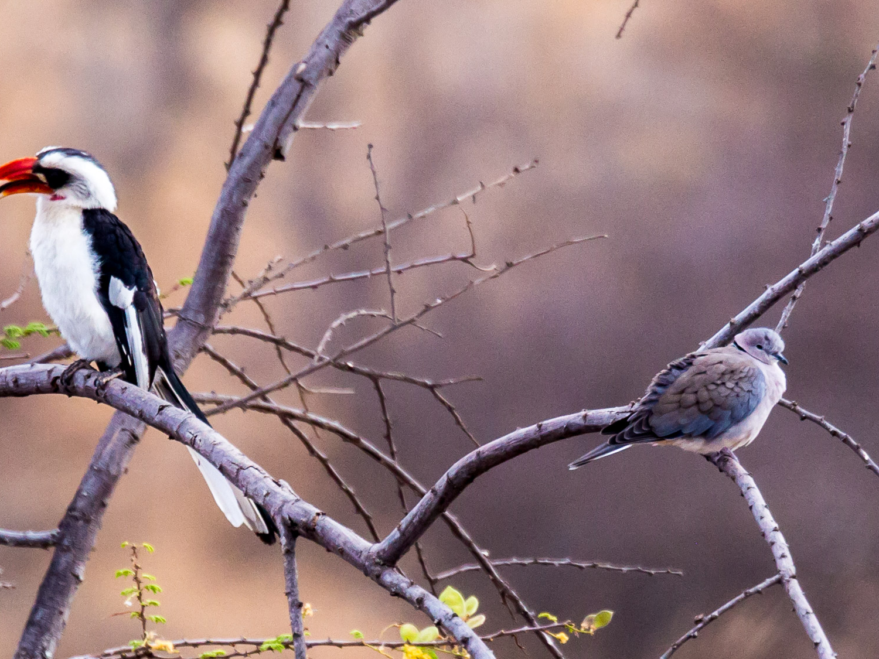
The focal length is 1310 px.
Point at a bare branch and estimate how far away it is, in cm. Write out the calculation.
Location: (403, 322)
Edge pixels: (223, 406), (595, 238)
Apparent size = sqrt((595 - 223)^2 + (406 - 238)^2) = 408 px
Physical size: about 46.3 cm
Depth = focal length * physical size / apparent size = 1310 * 46.3 / 408 = 148.7 cm
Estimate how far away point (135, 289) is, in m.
1.663
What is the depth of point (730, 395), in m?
1.495
